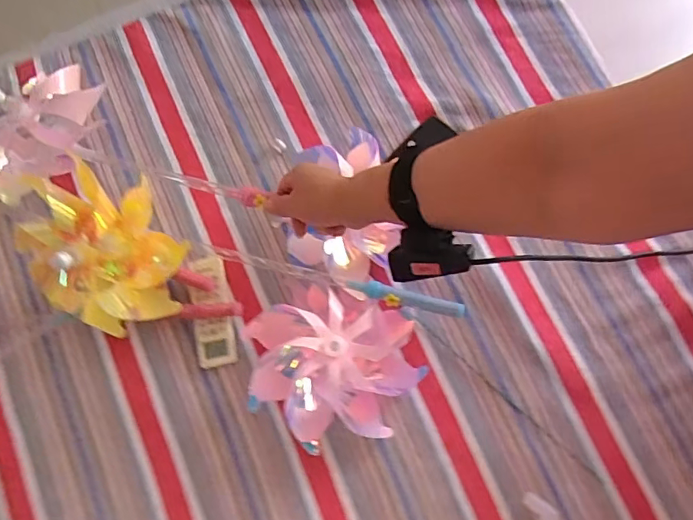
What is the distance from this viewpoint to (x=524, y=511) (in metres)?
0.577

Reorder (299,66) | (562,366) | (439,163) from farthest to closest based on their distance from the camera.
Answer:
(299,66), (562,366), (439,163)

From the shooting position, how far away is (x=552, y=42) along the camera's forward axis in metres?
0.723

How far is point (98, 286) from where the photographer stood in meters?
0.626

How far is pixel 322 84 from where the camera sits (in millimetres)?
740

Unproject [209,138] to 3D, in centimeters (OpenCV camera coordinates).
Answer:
(-19.1, -17.3, 74.4)

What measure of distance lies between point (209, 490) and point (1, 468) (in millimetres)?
244

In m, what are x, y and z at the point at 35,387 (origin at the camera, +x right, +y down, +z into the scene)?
(-0.371, 0.152, 0.667)

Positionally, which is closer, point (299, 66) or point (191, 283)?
point (191, 283)

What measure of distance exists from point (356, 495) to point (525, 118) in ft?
1.569

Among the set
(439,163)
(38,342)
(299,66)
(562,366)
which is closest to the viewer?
(439,163)

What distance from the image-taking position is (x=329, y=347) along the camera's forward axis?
614mm

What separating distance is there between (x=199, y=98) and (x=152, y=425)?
1.454 feet

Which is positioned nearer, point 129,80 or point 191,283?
point 191,283

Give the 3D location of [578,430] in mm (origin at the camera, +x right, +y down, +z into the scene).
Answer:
(279, 204, 593)

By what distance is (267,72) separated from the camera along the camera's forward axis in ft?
2.473

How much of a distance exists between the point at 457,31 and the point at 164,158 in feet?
1.521

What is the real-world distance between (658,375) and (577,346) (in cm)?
10.2

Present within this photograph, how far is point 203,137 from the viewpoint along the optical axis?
2.444 ft

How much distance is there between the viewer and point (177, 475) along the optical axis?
0.640 metres

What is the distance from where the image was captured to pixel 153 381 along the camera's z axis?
66.1 cm

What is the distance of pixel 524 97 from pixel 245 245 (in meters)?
0.447

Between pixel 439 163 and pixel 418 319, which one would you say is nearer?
pixel 439 163
